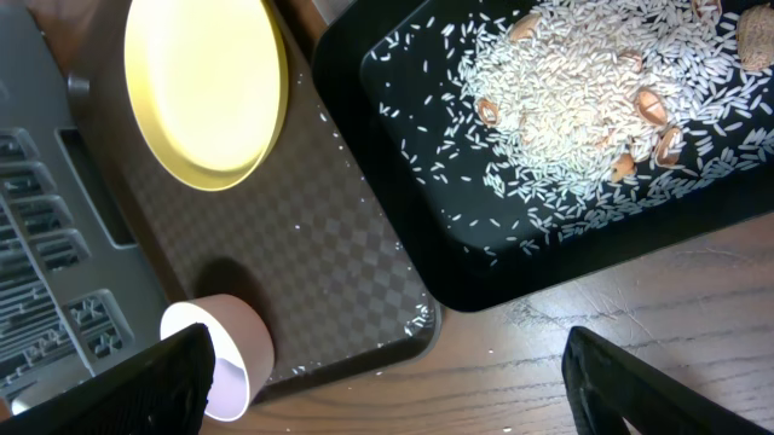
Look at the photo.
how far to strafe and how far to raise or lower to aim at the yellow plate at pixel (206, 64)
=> 15.0 cm left, then 5.1 cm up.
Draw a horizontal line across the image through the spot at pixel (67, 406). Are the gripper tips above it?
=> Yes.
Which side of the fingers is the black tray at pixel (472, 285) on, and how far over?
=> 5.6 cm right.
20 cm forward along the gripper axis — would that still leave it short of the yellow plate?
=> Yes.
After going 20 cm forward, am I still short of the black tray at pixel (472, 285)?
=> No.
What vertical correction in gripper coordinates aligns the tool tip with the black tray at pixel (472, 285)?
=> 7.5 cm down.
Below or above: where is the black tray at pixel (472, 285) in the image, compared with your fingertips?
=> Above.
